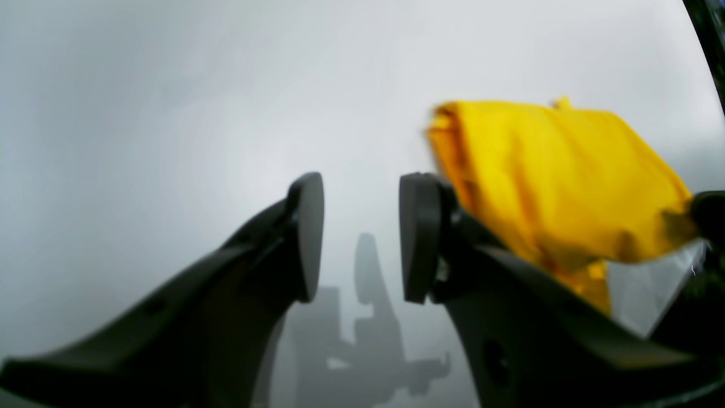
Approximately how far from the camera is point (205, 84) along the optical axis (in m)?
0.177

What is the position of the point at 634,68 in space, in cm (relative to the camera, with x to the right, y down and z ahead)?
(42.9, -22.4, 48.9)

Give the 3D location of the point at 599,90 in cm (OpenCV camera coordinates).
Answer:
(31.5, -16.0, 41.6)

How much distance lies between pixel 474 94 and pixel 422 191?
0.235 metres

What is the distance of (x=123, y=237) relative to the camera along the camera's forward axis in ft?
0.490

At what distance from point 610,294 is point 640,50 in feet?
1.439

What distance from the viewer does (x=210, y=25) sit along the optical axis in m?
0.183

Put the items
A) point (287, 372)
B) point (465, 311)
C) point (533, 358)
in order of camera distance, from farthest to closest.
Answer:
1. point (287, 372)
2. point (465, 311)
3. point (533, 358)

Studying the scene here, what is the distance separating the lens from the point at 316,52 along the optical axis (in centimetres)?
21.5

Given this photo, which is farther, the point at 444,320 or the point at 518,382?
the point at 444,320

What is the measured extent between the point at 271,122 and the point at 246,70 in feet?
0.114

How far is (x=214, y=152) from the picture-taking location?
17.4cm

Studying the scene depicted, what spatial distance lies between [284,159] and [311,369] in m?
0.128

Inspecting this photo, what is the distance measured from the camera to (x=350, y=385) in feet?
0.627

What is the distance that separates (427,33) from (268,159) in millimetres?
187

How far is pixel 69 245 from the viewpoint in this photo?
0.457 feet

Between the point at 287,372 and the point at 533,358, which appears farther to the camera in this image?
the point at 287,372

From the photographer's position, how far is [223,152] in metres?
0.177

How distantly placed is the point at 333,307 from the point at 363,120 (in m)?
0.132

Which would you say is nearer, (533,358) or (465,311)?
(533,358)

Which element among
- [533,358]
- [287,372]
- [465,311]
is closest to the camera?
[533,358]

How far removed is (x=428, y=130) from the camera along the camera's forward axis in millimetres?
253

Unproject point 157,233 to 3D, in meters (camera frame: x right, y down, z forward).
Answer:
(-0.107, 0.013, 0.156)
